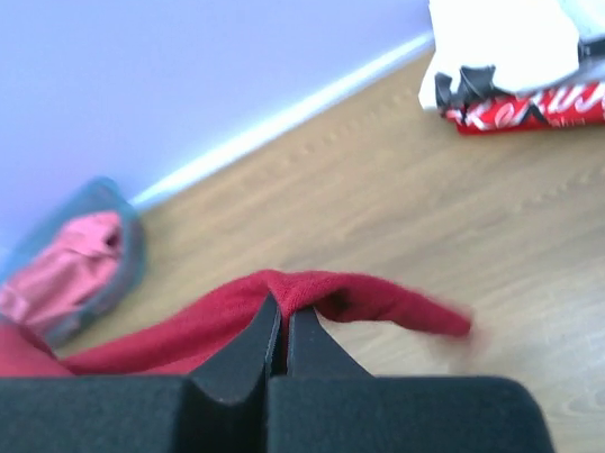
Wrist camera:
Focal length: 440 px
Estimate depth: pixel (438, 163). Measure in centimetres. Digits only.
58.3

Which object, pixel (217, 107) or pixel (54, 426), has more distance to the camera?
pixel (217, 107)

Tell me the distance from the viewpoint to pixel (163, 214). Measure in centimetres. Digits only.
82.3

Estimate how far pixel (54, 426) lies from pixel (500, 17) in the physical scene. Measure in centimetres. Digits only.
60.5

